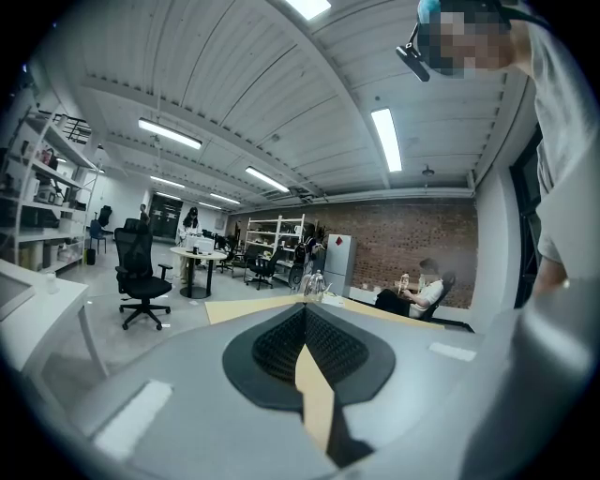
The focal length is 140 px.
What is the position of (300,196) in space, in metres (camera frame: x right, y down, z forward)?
(-0.056, -1.155, 4.169)

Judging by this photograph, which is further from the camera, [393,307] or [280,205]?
[280,205]

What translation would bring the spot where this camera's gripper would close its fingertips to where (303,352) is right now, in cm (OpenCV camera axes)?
(-0.4, 38.0, 32.4)

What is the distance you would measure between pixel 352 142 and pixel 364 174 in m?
1.057

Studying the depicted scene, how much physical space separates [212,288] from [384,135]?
3.822m

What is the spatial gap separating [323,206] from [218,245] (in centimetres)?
348.0

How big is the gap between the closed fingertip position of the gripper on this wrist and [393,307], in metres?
1.990

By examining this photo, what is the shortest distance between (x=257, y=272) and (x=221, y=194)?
3517mm

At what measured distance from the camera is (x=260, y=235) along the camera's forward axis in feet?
17.679

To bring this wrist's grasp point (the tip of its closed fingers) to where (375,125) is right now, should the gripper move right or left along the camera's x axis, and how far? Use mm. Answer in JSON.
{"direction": "right", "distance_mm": 796}

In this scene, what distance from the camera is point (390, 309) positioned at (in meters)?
1.530

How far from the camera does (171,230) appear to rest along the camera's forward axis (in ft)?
14.648

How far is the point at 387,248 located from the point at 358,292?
1229 mm

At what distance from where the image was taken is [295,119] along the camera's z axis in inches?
67.63

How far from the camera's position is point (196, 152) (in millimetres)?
2636

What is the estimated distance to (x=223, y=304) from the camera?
2.222ft

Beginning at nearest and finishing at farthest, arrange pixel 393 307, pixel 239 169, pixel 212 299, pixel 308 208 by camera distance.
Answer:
pixel 393 307 → pixel 212 299 → pixel 239 169 → pixel 308 208

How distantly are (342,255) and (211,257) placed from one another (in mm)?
2467

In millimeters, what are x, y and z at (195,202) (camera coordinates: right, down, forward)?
(-4471, -1330, 5036)

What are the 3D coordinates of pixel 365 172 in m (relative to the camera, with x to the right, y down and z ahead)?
(1.361, -1.340, 2.783)

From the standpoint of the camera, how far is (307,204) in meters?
4.543

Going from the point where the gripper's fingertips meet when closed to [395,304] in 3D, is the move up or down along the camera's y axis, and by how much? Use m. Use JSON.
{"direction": "down", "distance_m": 0.812}

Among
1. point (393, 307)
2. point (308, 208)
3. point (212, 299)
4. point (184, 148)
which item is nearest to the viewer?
point (393, 307)

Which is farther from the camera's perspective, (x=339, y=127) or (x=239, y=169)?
(x=239, y=169)

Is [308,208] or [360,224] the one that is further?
[308,208]

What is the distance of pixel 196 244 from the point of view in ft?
6.395

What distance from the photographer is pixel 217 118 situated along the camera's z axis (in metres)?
1.686
